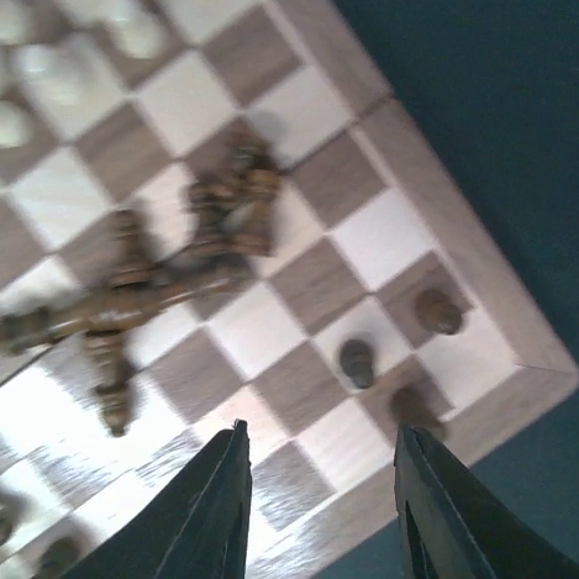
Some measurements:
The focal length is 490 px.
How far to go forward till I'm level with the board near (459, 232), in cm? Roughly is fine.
Estimated 11 cm.

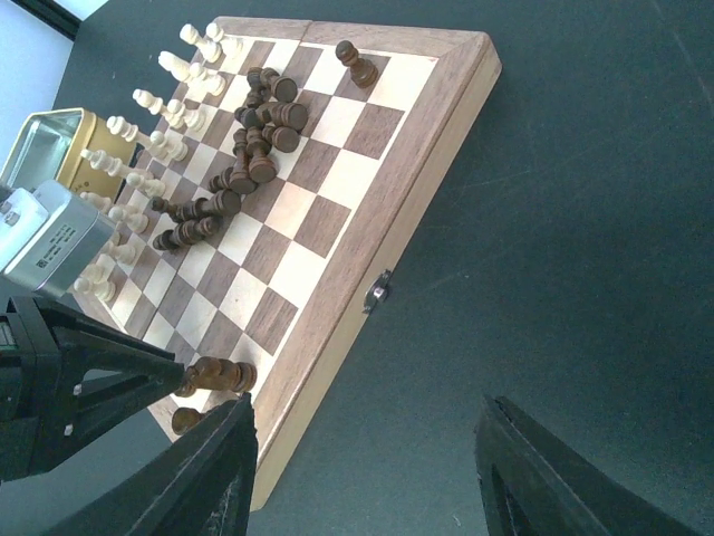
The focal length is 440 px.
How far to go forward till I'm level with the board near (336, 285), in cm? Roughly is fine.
Estimated 13 cm.

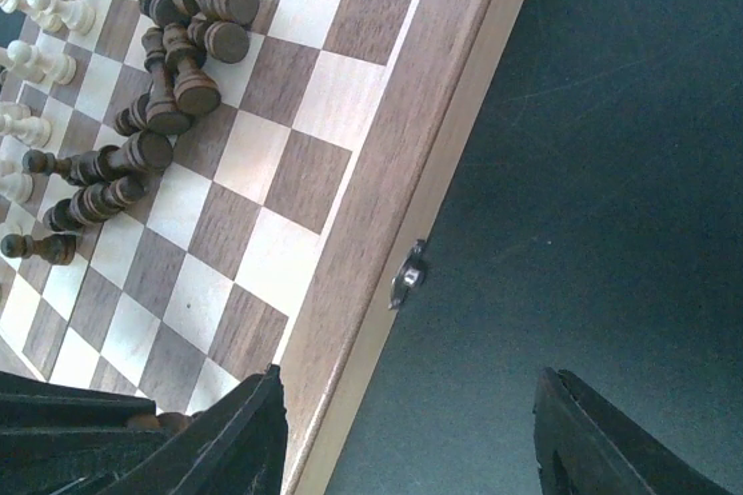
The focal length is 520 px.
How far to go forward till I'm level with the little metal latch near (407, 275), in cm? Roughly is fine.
Estimated 8 cm.

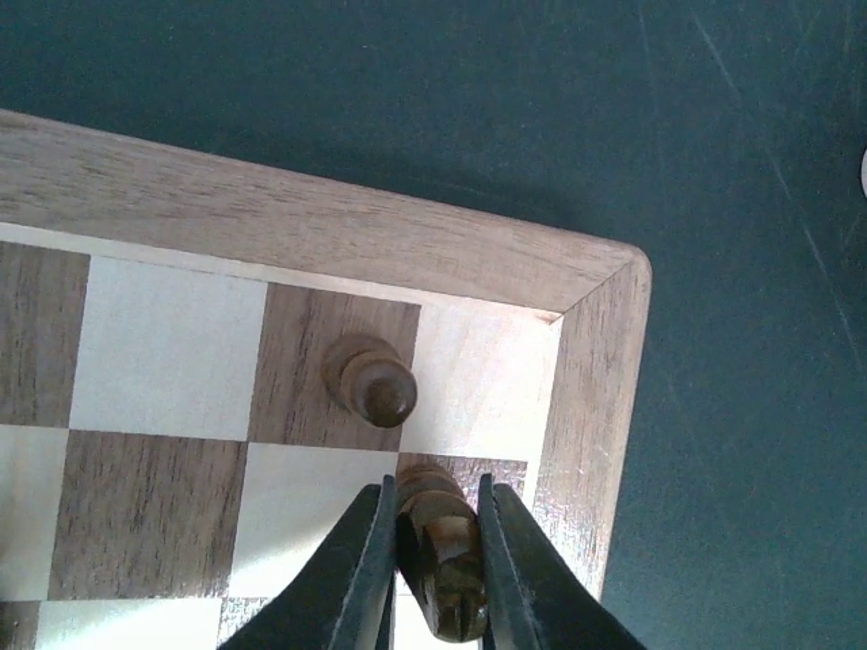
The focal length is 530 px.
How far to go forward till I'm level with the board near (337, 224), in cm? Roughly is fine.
Estimated 3 cm.

